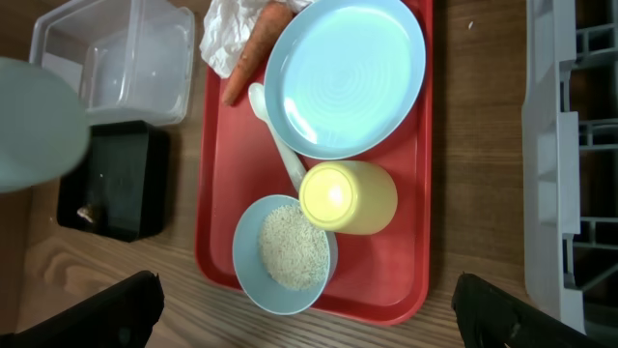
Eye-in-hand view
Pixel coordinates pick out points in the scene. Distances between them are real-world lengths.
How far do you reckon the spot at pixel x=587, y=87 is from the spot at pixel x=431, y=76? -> 11.6 centimetres
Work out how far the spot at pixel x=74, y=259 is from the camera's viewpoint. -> 61.3 centimetres
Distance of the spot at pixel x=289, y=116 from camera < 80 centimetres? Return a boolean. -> True
